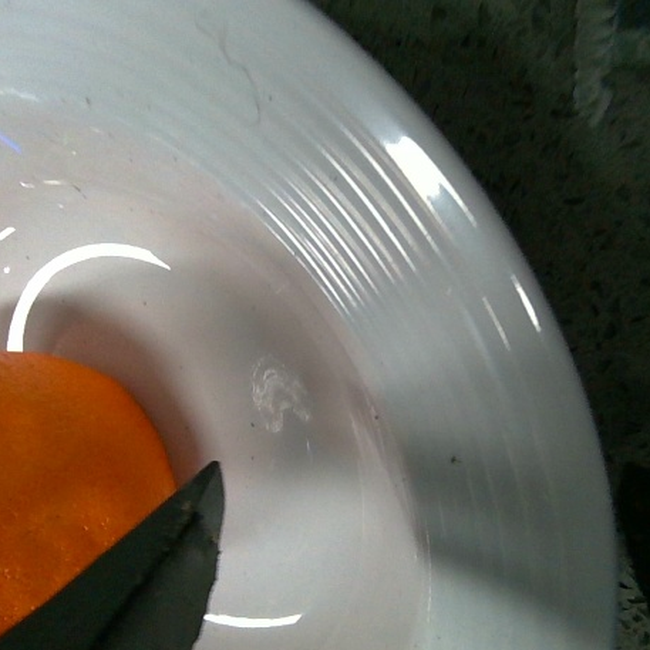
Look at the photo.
Input: Suppose the planner mirrors the frame horizontally. Which side, right or left, holds the plate at column 187, row 198?
(1) right (2) left
Output: (1) right
Input: Should a stitched panorama frame go on the right or left edge to reveal more space on the side of the gripper opposite the orange at column 39, row 461?
(1) right (2) left
Output: (1) right
